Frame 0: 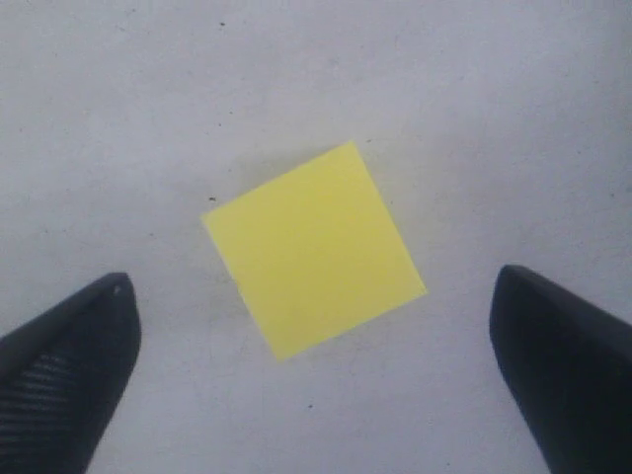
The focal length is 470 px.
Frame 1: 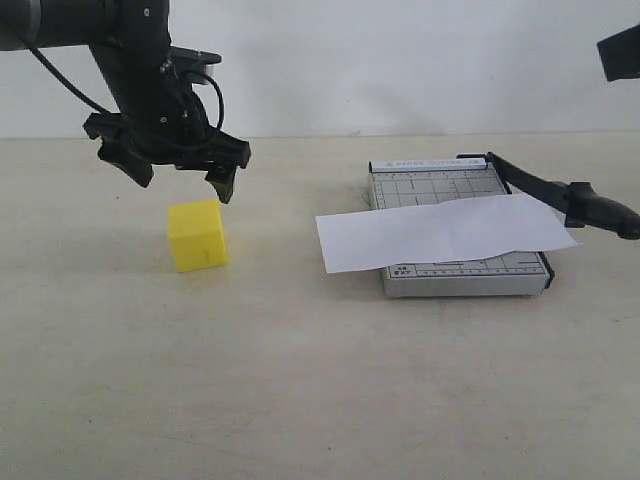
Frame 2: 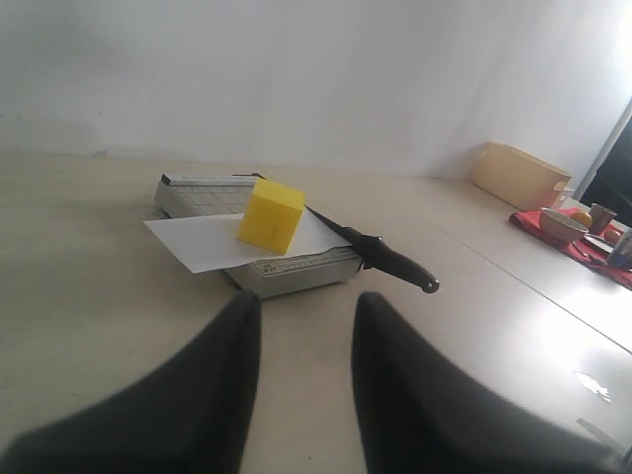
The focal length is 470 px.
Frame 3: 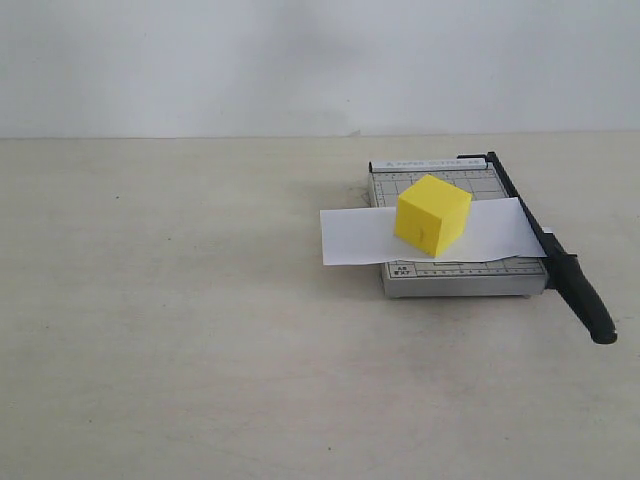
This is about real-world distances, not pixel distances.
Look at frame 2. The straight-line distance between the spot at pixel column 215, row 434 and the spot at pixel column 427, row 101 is 120.5 centimeters.
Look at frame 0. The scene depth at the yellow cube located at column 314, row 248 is 16.7 centimeters.
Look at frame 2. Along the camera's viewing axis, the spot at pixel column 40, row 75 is 59.8 centimeters out.
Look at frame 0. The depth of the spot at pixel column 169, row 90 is 23.0 centimeters.
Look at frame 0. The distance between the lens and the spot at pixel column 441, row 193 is 22.4 centimeters.
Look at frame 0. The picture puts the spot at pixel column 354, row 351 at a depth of 23.3 centimeters.
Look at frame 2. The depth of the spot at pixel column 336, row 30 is 88.4 centimeters.
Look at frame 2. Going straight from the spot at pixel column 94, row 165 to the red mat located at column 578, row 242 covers 117.6 centimeters.
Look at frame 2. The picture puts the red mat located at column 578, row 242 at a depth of 126.2 centimeters.
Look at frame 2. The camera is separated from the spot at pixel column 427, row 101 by 118.8 centimeters.
